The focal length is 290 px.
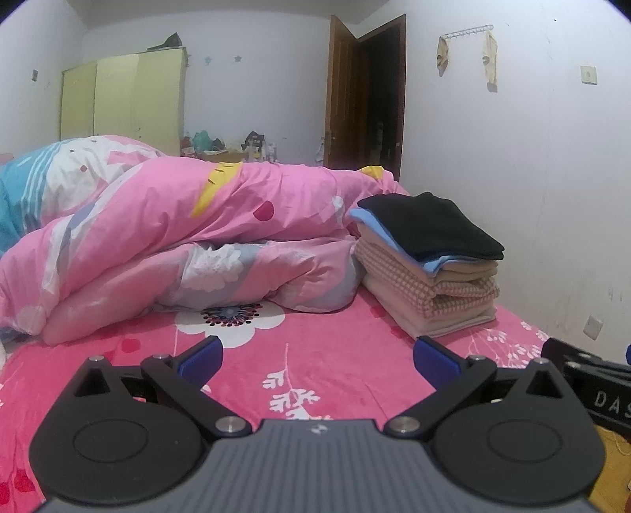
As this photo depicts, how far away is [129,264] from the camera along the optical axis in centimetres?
50.7

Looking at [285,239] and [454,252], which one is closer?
[454,252]

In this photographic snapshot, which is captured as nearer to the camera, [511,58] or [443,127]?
[511,58]

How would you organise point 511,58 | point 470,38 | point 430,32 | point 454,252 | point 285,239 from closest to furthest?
point 454,252 → point 285,239 → point 511,58 → point 470,38 → point 430,32

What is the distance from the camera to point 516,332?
1.852 feet

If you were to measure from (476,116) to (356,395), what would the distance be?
1636 mm

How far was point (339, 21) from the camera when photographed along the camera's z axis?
176.9 centimetres

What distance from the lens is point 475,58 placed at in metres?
1.185

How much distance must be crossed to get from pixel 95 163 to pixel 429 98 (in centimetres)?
194.8

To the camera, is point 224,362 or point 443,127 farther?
point 443,127

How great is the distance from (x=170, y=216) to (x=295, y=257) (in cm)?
27.3

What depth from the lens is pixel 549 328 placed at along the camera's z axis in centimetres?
108.3

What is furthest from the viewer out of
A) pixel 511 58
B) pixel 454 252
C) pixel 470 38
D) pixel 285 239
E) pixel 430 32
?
pixel 430 32

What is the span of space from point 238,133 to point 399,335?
96.28 inches

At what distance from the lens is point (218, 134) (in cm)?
235.4

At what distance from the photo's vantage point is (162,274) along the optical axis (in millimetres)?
531

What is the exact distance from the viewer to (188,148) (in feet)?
7.050

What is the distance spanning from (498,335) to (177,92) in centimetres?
242.6

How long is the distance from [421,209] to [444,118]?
1.394 metres

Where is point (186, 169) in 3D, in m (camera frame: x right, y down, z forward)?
(-0.295, -0.225, 0.589)

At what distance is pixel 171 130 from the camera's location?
1892mm

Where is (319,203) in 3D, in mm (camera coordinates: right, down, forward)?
(5, -158, 704)

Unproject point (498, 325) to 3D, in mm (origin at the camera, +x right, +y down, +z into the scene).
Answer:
(424, 133, 583)
